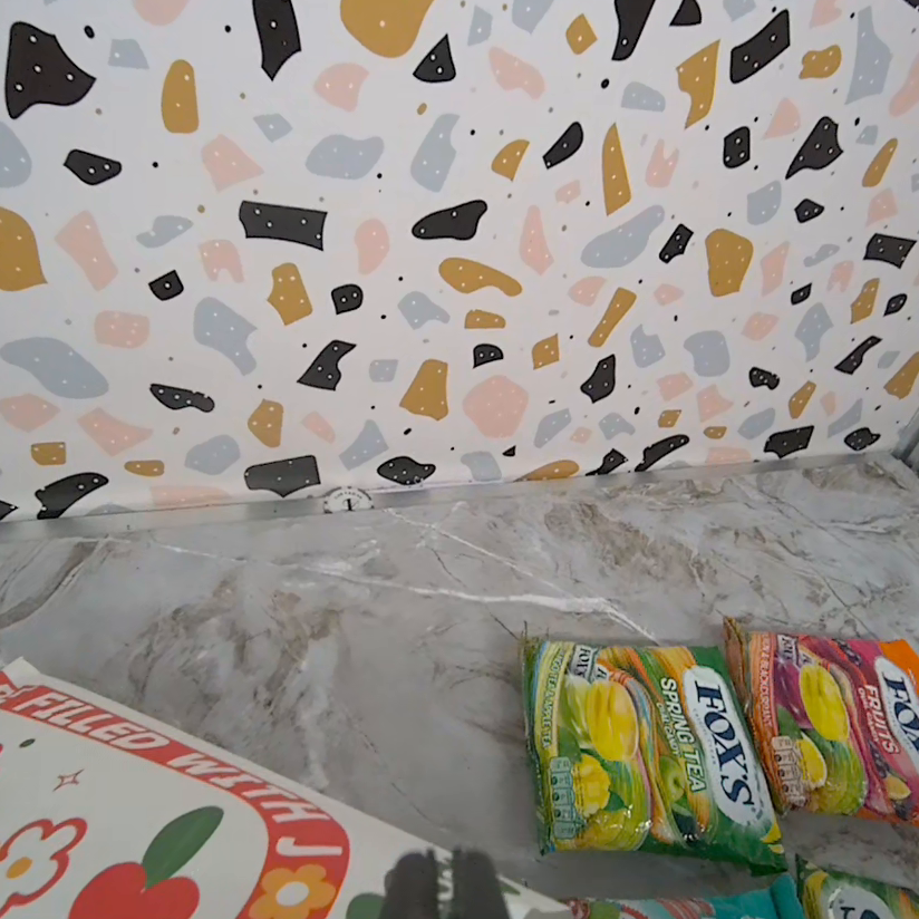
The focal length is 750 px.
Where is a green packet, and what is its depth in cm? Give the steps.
Position in the image: (642, 754)
Edge pixels: (650, 851), (660, 647)
Span in pixels = sqrt((660 - 650)**2 + (851 - 647)**2) = 204 px
Physical span ~ 12.2 cm
Distance = focal length * physical span / span in pixels = 750 * 12.2 / 204 = 44.9 cm
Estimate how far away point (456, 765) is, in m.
0.45
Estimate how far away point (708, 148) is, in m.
0.52
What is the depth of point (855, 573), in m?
0.63
